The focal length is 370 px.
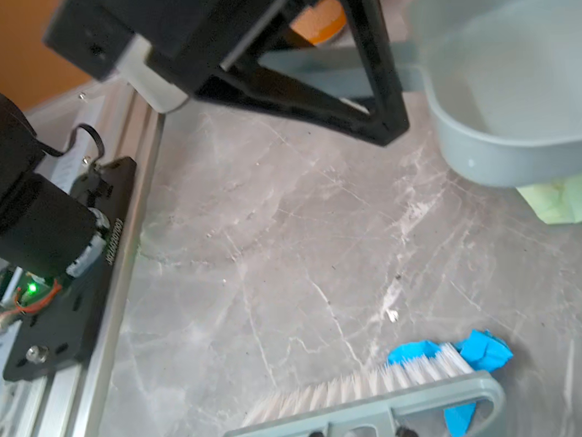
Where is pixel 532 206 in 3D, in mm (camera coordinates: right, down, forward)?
(141, -7, 195)

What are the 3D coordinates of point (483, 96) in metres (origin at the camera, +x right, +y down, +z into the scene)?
(0.081, -0.048, 0.146)

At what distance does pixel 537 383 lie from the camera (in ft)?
0.501

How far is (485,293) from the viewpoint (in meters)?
0.186

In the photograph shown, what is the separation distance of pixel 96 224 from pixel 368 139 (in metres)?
0.279

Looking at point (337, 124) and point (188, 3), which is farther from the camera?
point (337, 124)

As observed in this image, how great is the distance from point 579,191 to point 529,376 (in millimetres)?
100

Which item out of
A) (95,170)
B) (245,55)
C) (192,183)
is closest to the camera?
(245,55)

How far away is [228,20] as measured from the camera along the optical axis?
10.2 cm

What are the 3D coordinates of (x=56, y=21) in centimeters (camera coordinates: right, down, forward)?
(-4.6, -3.7, 8.9)

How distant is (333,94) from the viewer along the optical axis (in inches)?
5.62

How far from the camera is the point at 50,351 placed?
30.4 cm

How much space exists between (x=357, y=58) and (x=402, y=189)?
131 mm

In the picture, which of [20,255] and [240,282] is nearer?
[240,282]

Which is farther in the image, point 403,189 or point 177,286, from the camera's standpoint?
point 177,286

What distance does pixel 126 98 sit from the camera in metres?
0.519

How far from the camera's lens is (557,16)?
0.156m

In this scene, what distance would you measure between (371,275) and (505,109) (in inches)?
4.75

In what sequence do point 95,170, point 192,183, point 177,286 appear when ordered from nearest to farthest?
point 177,286 < point 192,183 < point 95,170

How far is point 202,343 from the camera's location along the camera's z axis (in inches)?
10.10

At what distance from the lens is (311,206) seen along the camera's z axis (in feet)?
0.923

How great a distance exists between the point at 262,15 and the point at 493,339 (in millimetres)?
162

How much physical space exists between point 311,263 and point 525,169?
166mm
